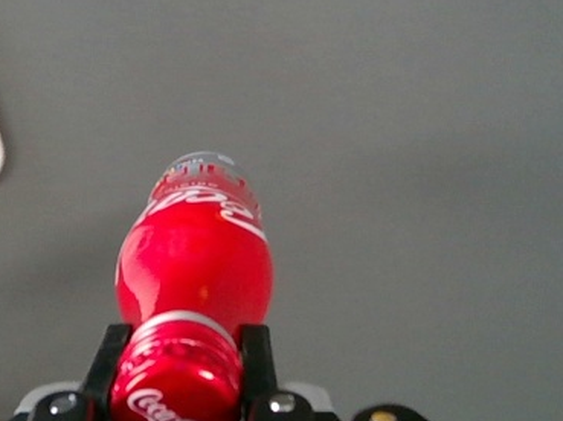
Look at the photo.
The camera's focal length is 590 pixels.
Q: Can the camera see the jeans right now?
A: no
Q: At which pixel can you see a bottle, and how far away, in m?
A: [196, 247], 0.168 m
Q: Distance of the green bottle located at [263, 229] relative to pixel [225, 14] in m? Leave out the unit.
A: not found
